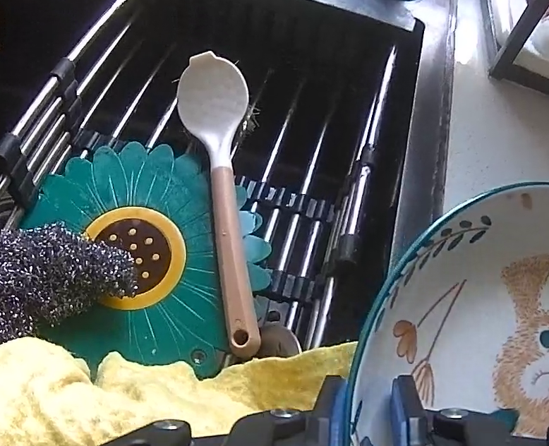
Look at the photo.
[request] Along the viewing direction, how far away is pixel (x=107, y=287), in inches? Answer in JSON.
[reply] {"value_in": 11.5}
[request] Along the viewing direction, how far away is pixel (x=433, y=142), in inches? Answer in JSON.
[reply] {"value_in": 12.4}
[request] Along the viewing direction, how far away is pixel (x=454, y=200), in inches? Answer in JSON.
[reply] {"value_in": 11.5}
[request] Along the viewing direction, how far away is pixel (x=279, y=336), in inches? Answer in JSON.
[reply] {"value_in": 11.8}
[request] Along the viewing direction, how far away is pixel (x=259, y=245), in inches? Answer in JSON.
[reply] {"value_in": 13.8}
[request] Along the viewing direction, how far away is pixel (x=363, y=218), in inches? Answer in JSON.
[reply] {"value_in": 11.7}
